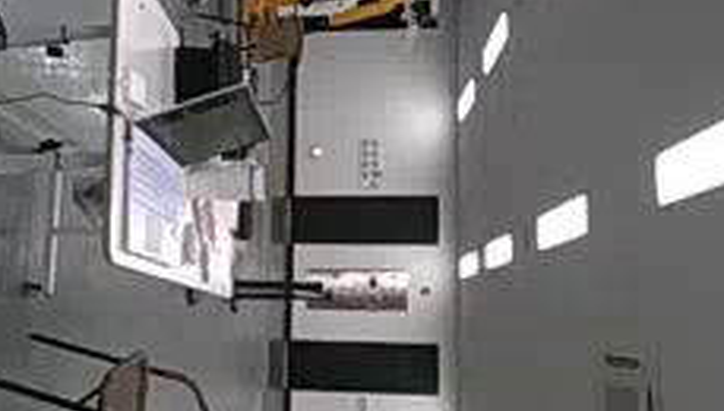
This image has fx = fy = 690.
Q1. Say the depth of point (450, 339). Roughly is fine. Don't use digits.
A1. nine hundred sixty-five centimetres

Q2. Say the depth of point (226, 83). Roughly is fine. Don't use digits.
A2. one hundred fifty-nine centimetres

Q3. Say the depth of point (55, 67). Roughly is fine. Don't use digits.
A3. two hundred fifty-one centimetres

